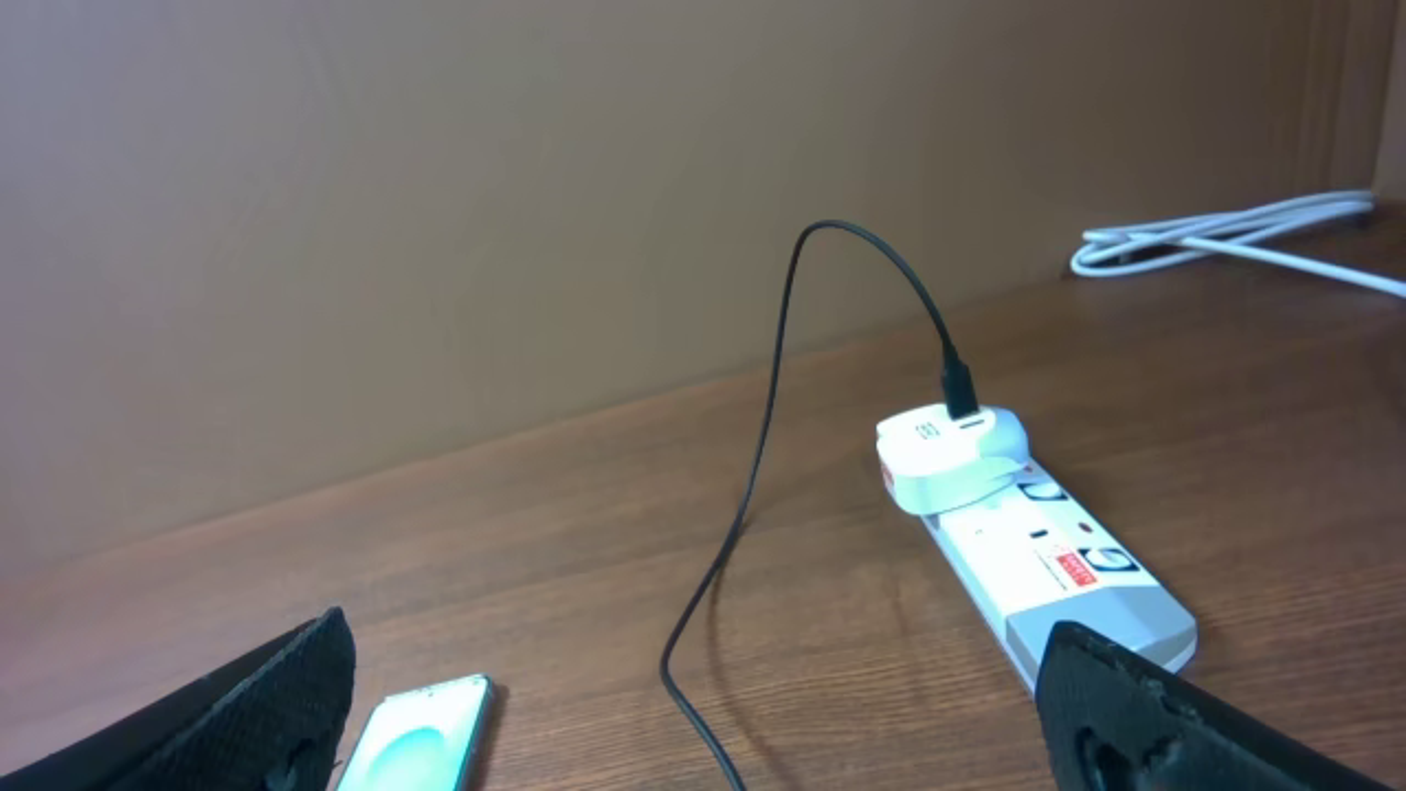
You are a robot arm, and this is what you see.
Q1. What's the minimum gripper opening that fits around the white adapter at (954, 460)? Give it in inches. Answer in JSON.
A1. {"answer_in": 2.7}

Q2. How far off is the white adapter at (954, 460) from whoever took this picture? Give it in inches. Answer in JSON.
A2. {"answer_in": 13.2}

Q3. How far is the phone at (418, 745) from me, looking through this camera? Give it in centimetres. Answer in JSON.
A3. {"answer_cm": 34.0}

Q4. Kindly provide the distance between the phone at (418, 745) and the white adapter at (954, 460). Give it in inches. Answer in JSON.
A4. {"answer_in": 11.4}

